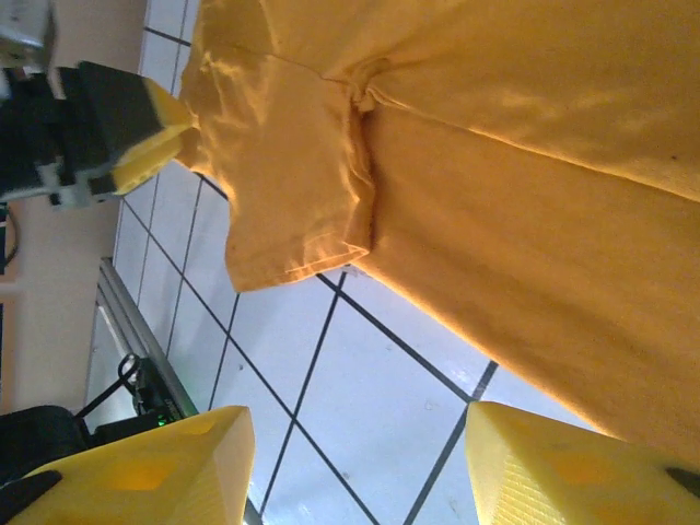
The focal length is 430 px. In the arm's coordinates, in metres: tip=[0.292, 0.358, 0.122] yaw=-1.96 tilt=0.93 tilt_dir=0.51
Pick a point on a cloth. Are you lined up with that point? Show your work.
Cloth: at (494, 155)
Where the gripper would land if it went straight down: (553, 365)
Gap right in the picture: about -0.017 m
Gap up in the picture: about 0.085 m
Picture right, in the arm's axes = (cos(yaw), sin(yaw)) = (cos(-1.96), sin(-1.96)) = (-0.379, -0.925)
Picture up, in the arm's axes = (-sin(yaw), cos(yaw)) = (0.925, -0.379)
Move = gap right * picture right + gap up * picture up = -0.017 * (-0.379, -0.925) + 0.085 * (0.925, -0.379) = (0.085, -0.016) m
Goal = tip + move = (0.292, 0.358) + (0.085, -0.016) = (0.377, 0.342) m
Distance to move = sqrt(0.085^2 + (-0.016)^2) = 0.086 m
Lined up (within 0.02 m)? 0.086 >= 0.02, so no
